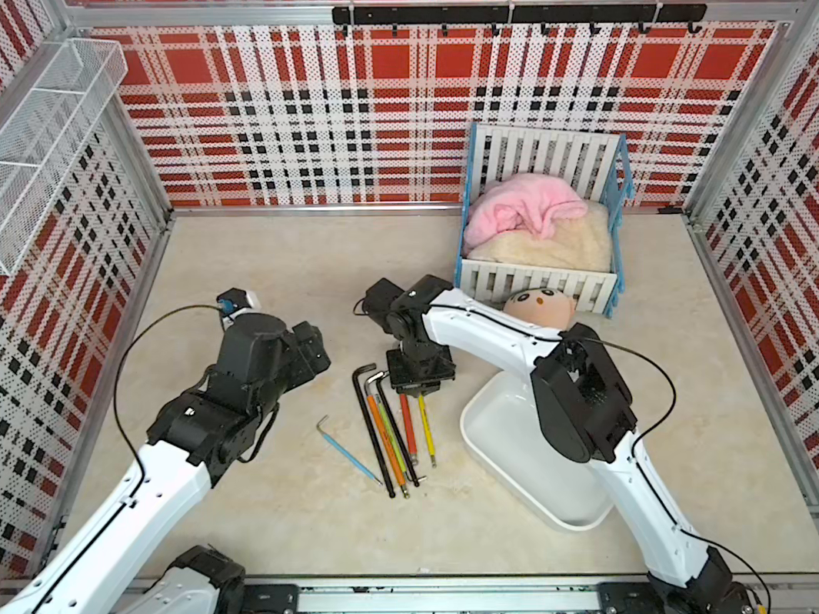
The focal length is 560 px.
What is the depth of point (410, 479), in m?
0.861
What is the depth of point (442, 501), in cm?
85.6
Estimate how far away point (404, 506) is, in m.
0.843
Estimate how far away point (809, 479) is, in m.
0.914
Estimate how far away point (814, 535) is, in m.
0.823
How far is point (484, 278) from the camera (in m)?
1.030
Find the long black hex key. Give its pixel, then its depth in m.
(355, 376), 0.971 m
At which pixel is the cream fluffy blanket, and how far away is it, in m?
(582, 240), 1.063 m
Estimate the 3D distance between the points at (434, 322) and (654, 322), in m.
0.546
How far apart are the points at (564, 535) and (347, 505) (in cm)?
32.1
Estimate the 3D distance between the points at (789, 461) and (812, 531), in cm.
11.0
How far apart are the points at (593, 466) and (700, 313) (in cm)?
58.1
